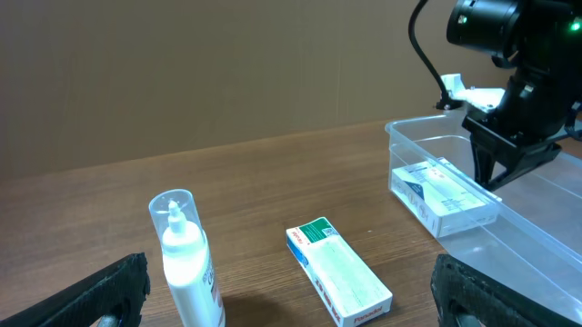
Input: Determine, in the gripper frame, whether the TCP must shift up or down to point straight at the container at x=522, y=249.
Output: Shift down.
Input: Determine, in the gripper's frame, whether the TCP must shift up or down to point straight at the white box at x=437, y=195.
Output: Shift down.
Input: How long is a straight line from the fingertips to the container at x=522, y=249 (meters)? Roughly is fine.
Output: roughly 0.23 meters
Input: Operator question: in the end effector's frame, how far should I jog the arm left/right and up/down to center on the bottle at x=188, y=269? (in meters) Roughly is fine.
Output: Move the gripper 0.07 meters to the left and 0.08 meters down.
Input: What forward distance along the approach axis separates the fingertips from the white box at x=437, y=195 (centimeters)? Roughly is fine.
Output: About 22 centimeters along the axis.
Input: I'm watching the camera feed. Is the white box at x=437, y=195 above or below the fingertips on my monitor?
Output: The white box at x=437, y=195 appears above the fingertips in the image.
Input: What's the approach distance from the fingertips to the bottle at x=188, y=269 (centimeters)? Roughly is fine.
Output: 8 centimeters in the pointing direction.
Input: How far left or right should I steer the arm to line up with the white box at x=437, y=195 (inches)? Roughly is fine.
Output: Best guess: 7 inches to the right.
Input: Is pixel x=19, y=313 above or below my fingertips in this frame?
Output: In the frame, pixel x=19, y=313 is below the fingertips.
